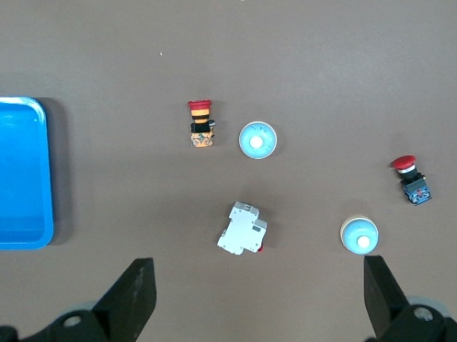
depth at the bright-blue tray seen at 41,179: 23.6 inches.
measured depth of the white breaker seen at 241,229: 23.3 inches.
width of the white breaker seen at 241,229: 2.5 inches.
